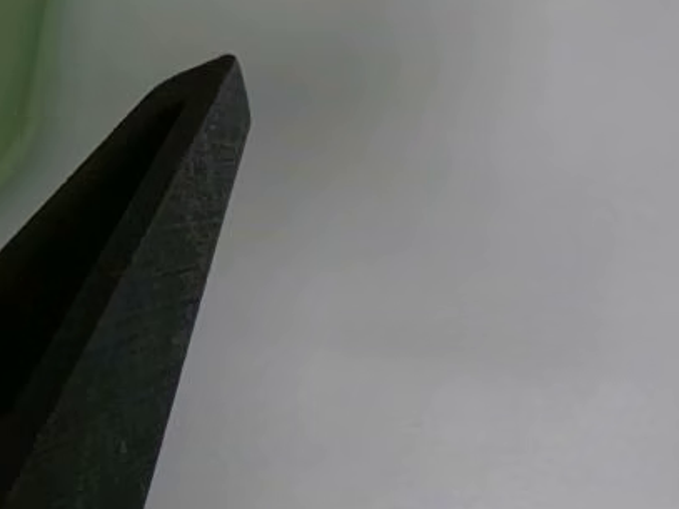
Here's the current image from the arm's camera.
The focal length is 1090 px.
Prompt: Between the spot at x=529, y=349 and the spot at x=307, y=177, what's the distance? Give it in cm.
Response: Around 7.9 cm

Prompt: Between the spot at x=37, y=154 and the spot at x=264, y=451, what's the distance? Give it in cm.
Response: Around 9.8 cm

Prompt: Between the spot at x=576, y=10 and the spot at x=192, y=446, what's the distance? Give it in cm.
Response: Around 16.1 cm

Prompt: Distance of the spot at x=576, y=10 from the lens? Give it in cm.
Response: Around 31.1 cm

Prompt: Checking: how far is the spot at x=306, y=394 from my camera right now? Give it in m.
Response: Around 0.304 m

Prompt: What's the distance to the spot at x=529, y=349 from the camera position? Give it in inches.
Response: Around 12.1 in

